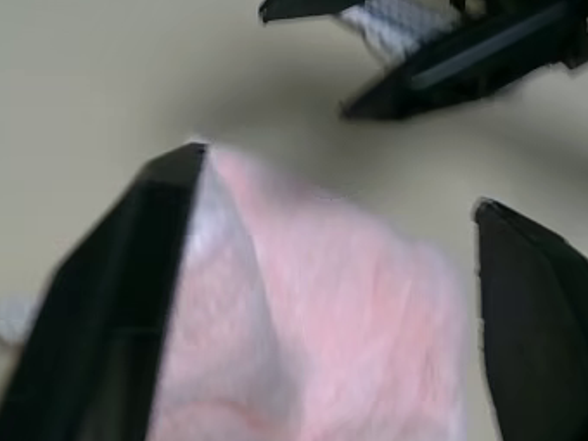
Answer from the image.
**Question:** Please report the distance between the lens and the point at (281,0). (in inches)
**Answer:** 8.6

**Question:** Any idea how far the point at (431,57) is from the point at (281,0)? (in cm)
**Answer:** 6.1

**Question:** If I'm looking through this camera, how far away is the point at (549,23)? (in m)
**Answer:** 0.189

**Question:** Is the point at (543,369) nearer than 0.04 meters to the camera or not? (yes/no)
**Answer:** no

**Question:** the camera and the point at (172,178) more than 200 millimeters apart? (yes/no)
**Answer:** no

